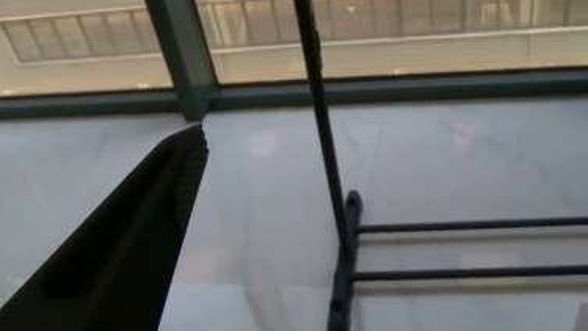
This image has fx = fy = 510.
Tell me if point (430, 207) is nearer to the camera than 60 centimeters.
No.
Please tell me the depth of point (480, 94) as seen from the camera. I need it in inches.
Looks like 61.9 inches.
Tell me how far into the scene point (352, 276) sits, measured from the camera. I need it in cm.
Point (352, 276) sits about 102.3 centimeters away.
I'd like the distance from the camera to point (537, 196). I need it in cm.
Around 116.1 centimeters.
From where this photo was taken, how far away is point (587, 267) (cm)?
Depth: 94.9 centimeters.
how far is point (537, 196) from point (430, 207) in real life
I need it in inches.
Just about 10.1 inches.
